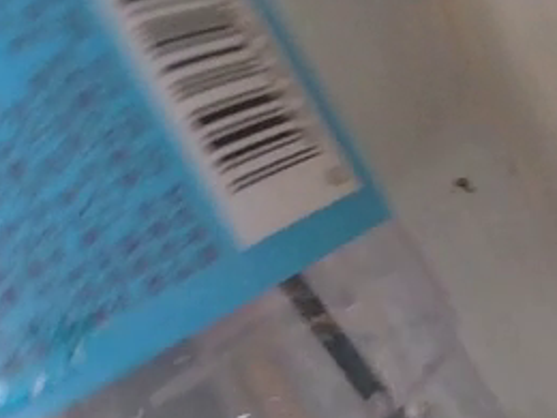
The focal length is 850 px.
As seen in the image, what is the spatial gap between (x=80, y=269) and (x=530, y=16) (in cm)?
10.6

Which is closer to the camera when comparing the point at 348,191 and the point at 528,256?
the point at 348,191

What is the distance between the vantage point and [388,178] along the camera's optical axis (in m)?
0.140

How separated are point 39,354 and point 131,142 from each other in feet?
0.057

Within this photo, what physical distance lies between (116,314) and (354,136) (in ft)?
0.277

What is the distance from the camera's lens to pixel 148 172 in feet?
0.209

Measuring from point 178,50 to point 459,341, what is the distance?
0.082 metres

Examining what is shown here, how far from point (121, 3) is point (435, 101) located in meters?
0.083

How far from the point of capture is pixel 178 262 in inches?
2.48

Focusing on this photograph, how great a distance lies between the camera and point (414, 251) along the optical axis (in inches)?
5.40

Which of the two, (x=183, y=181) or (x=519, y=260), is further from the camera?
(x=519, y=260)

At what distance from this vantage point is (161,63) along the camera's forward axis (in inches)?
2.65

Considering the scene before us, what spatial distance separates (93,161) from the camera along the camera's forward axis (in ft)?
0.208

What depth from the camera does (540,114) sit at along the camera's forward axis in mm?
143

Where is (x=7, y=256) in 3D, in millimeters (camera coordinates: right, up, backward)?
(-21, -4, -62)

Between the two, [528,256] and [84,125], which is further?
[528,256]

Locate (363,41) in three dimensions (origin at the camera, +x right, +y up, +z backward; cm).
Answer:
(1.3, 2.7, -14.4)

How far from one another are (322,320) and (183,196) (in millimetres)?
74

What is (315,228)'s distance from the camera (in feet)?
0.217

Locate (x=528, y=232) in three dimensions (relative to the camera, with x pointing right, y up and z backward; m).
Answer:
(0.039, -0.004, -0.139)

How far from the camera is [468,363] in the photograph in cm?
13.4
